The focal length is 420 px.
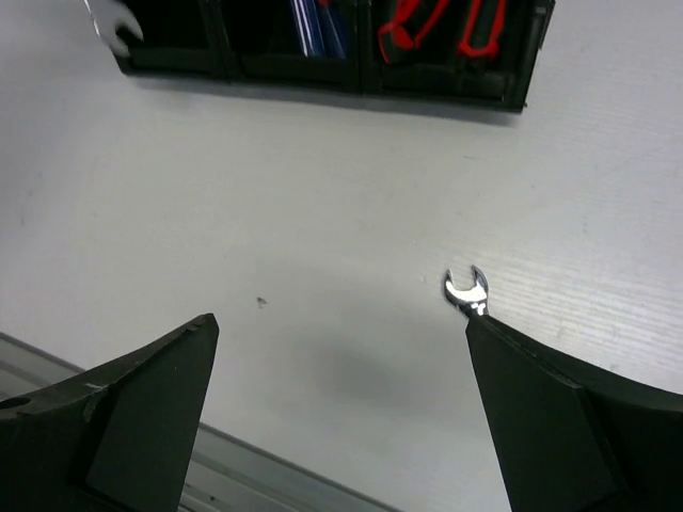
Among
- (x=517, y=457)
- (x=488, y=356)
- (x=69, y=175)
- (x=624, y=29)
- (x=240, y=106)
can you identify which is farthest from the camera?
(x=69, y=175)

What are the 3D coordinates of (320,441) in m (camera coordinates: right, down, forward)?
(-0.021, 0.144, 0.330)

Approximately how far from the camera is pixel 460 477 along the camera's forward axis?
11.79 inches

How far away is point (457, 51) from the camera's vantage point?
29.0 cm

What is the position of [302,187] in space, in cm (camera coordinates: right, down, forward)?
(-3.8, -6.1, 36.0)

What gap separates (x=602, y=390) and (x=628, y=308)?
25.1 cm

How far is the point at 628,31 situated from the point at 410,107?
16.4cm

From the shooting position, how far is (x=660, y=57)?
297 mm

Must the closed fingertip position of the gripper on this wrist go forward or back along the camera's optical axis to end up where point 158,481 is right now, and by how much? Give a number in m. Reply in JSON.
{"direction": "back", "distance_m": 0.047}

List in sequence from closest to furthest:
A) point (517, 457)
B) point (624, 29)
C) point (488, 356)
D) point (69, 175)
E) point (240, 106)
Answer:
point (517, 457)
point (488, 356)
point (624, 29)
point (240, 106)
point (69, 175)

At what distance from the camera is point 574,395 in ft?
0.26

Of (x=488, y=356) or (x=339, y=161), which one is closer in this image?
(x=488, y=356)

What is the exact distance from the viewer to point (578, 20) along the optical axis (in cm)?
31.4

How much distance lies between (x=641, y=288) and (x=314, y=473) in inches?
10.84

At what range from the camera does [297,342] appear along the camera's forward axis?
0.34m

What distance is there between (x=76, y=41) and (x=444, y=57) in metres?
0.41

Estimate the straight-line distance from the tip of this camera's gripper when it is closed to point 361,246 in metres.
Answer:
0.19

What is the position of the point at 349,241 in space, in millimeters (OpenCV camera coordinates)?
(2, -14, 342)

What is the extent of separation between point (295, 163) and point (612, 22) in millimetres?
265

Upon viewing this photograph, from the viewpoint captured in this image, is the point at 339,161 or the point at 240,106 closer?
the point at 339,161

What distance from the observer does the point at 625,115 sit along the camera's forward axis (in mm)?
298

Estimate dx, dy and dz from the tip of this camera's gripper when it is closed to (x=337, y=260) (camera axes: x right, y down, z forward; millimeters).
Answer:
(-5, -22, 195)

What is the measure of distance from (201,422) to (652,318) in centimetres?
35.6

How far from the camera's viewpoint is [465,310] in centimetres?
31.0

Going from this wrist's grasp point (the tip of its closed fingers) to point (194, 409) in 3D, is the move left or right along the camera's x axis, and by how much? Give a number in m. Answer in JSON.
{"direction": "left", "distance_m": 0.044}

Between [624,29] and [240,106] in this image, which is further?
[240,106]

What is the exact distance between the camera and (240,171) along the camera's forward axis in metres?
0.38
